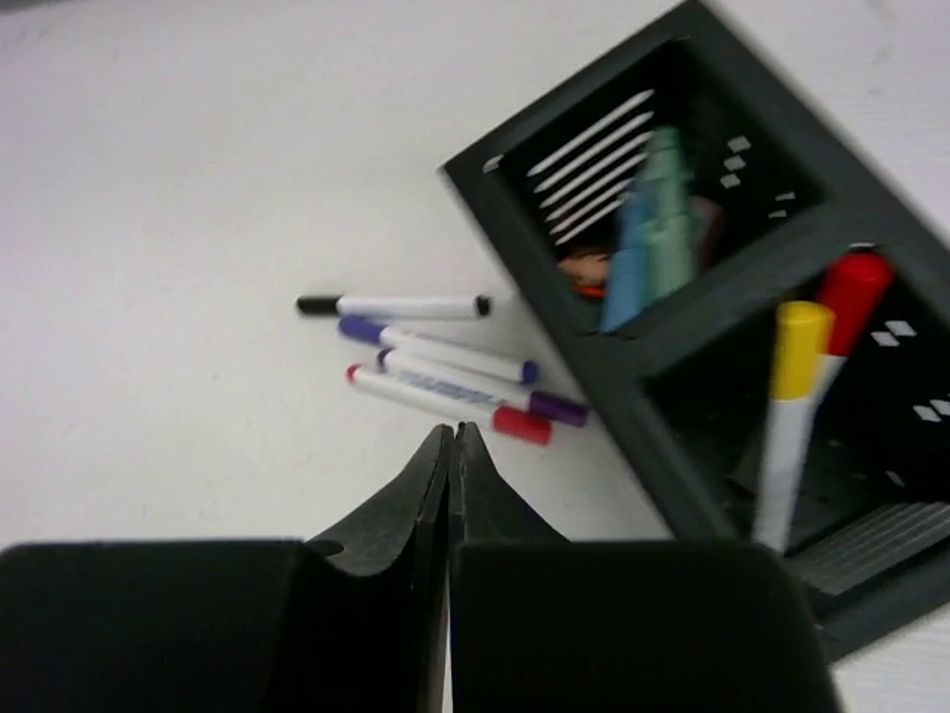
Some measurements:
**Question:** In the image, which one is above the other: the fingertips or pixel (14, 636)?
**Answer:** the fingertips

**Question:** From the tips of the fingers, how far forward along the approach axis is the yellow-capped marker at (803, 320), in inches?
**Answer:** about 1.3 in

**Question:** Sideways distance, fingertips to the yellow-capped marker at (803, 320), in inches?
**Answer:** 3.9 in to the right

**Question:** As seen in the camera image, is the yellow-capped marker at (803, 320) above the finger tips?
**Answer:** yes

